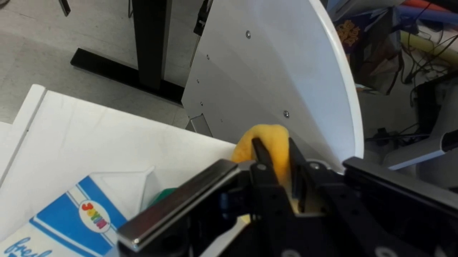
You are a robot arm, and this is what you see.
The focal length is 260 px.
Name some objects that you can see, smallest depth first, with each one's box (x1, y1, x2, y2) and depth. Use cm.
1. blue and white carton: [0, 168, 161, 257], 14.0 cm
2. white curved panel: [182, 0, 364, 170], 31.2 cm
3. black metal table leg: [70, 0, 184, 105], 58.9 cm
4. yellow tube: [401, 31, 458, 66], 151.7 cm

